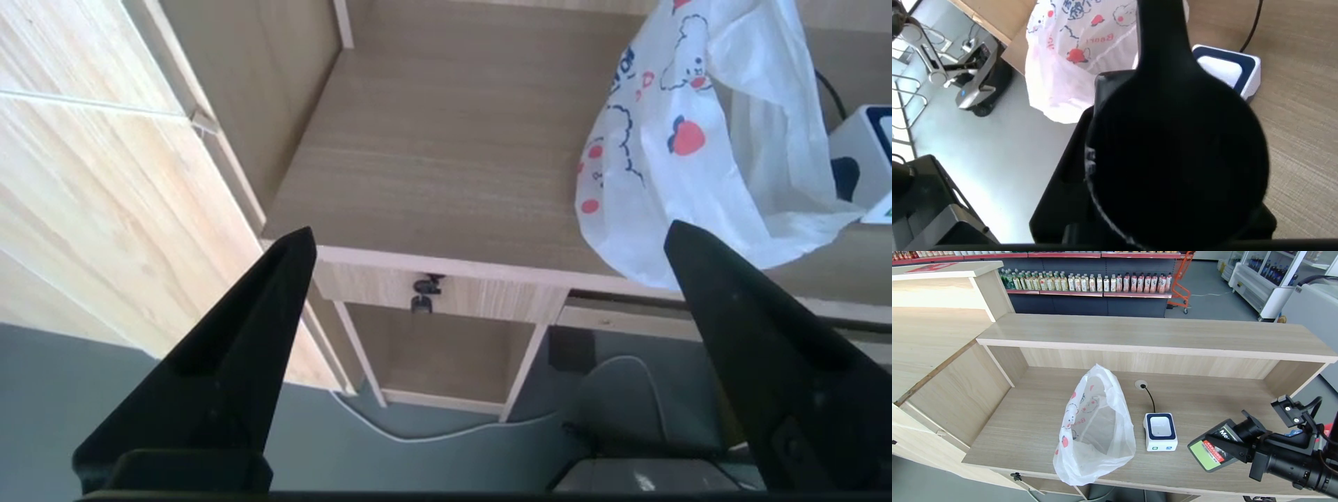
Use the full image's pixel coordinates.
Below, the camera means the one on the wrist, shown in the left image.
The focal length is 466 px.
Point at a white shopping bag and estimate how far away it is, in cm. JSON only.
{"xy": [697, 153], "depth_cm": 35.0}
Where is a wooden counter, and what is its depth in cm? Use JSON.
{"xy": [418, 139], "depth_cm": 53.8}
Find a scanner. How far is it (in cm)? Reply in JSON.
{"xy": [867, 139], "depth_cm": 46.6}
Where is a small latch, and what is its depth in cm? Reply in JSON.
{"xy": [422, 291], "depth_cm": 49.1}
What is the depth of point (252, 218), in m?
0.516
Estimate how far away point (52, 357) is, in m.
1.162
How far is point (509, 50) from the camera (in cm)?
64.4
